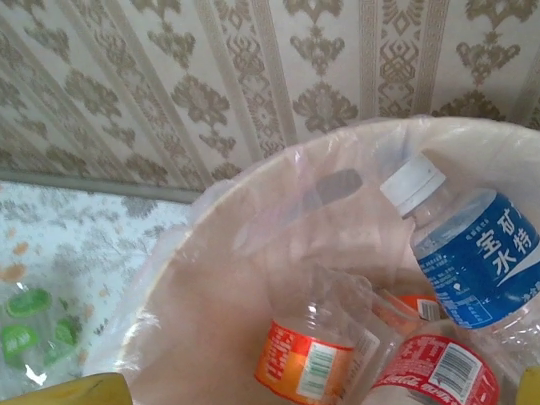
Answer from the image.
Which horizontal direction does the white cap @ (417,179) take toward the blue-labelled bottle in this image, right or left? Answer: right
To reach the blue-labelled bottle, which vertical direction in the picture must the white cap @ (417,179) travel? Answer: down
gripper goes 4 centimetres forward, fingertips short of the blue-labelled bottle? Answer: yes
